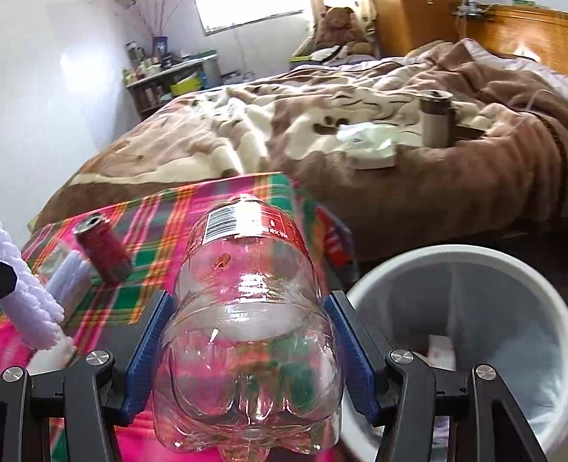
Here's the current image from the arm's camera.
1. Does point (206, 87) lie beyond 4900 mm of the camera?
no
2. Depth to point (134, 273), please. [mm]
355 mm
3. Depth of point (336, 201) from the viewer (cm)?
57.1 cm
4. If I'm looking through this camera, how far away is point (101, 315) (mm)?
302 mm
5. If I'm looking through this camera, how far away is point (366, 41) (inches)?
82.5 in
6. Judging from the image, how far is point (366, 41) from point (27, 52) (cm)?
242.3 cm
